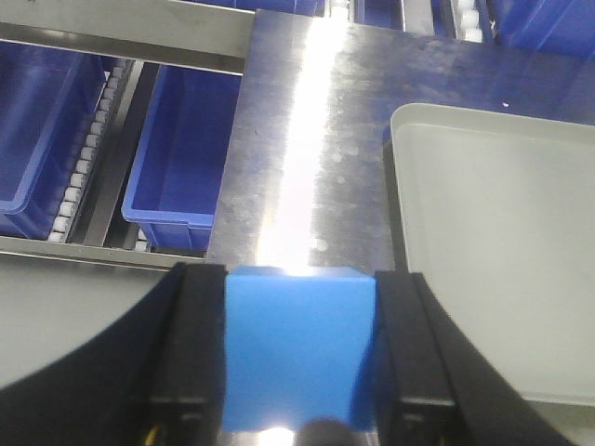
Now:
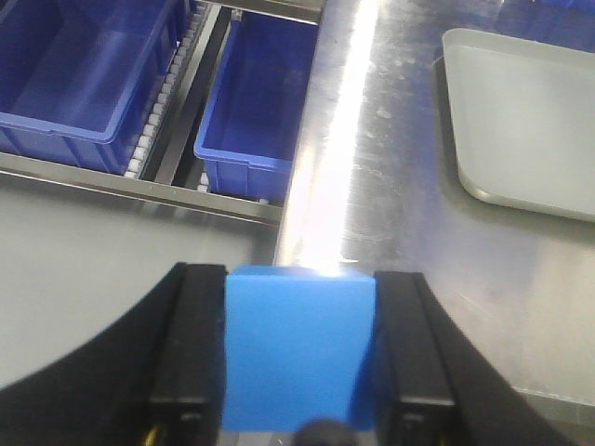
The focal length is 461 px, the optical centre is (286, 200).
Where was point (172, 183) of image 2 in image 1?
[104, 246]
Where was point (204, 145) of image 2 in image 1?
[134, 206]
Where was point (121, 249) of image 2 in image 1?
[56, 315]
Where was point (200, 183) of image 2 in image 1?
[138, 240]
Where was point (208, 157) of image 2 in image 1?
[141, 220]
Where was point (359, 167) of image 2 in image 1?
hidden
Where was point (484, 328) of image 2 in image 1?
out of view
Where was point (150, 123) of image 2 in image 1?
[78, 172]
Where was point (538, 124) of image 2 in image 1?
[516, 234]
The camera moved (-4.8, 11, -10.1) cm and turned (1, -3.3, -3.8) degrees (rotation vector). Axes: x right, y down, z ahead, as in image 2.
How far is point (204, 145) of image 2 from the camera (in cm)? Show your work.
Match in image 1: (134, 206)
Lens distortion: small
With the camera's turn undone = (134, 206) rotated by (-1, 3.3, 3.8) degrees = (163, 205)
Shift in y = 205 − 145 = 60 px
Pixels from centre = 205 − 200 = 5 px
Depth = (focal length × move down − pixels from centre × move ahead) / shift = (461 × 11 − 5 × (-10.1)) / 60 = (5071 − (-50.5)) / 60 = 5121.5 / 60 = 85.4 cm
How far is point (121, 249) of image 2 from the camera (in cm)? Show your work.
Match in image 1: (56, 315)
Lens distortion: small
With the camera's turn undone = (56, 315) rotated by (-1, 3.3, 3.8) degrees = (80, 306)
Shift in y = 306 − 249 = 57 px
Pixels from centre = 306 − 200 = 106 px
Depth = (focal length × move down − pixels from centre × move ahead) / shift = (461 × 11 − 106 × (-10.1)) / 57 = (5071 − (-1070.6)) / 57 = 6141.6 / 57 = 107.7 cm
